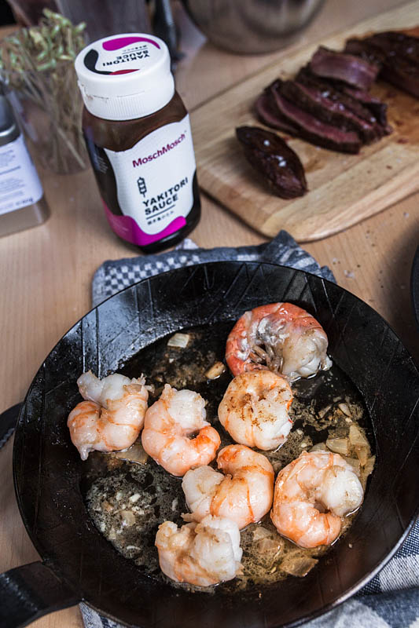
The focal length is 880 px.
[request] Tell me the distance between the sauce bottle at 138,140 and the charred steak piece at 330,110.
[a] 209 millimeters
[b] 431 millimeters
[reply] [a] 209 millimeters
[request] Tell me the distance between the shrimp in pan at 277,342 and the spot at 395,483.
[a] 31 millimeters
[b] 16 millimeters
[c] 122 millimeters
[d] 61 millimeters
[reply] [c] 122 millimeters
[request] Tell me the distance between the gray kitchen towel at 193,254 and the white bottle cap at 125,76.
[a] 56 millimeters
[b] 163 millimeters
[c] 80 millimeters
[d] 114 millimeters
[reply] [b] 163 millimeters
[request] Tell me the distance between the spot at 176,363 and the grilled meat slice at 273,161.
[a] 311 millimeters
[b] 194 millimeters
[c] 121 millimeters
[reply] [b] 194 millimeters
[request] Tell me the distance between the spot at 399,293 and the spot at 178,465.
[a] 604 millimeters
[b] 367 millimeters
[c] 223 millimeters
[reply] [c] 223 millimeters
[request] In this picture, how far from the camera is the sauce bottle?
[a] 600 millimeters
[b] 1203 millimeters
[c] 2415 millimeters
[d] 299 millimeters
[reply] [a] 600 millimeters
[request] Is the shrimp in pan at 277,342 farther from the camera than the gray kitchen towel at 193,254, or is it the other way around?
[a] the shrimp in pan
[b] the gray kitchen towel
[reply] [b] the gray kitchen towel
